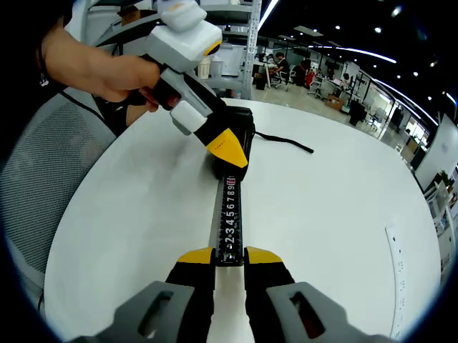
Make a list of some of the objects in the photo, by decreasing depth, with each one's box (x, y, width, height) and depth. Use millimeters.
1. white office chair: [306, 76, 16, 21]; 3698 mm
2. white office chair: [271, 71, 19, 20]; 3291 mm
3. cardboard box: [326, 94, 18, 17]; 3217 mm
4. gray metal shelf: [204, 76, 39, 14]; 806 mm

